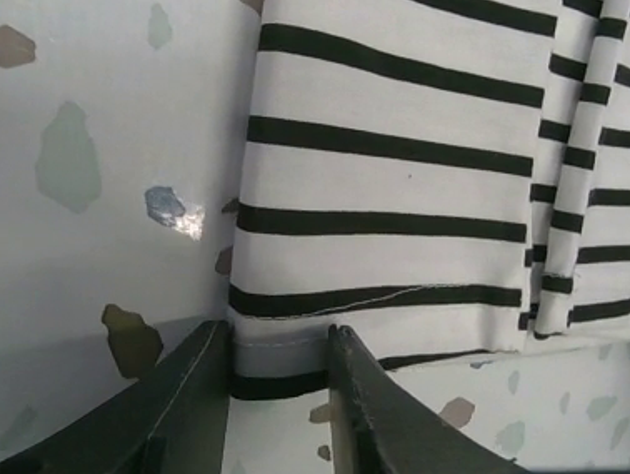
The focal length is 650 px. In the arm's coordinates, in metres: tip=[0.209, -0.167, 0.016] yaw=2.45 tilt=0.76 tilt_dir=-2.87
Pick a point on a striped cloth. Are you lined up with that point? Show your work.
Striped cloth: pixel (525, 27)
Where the gripper would land, going straight down: (276, 336)
Error right in the picture: about 0.072 m
Error up in the picture: about 0.070 m
Picture right, in the arm's axes = (cos(yaw), sin(yaw)) = (cos(2.45), sin(2.45)) = (-0.770, 0.638)
Picture up, in the arm's axes = (-sin(yaw), cos(yaw)) = (-0.638, -0.770)
Move = error right * picture right + error up * picture up = 0.072 * (-0.770, 0.638) + 0.070 * (-0.638, -0.770) = (-0.100, -0.008) m
Goal = tip + move = (0.209, -0.167) + (-0.100, -0.008) = (0.109, -0.175) m
Length of the move = sqrt((-0.100)^2 + (-0.008)^2) = 0.100 m
Lined up (within 0.02 m)? 0.100 >= 0.02, so no
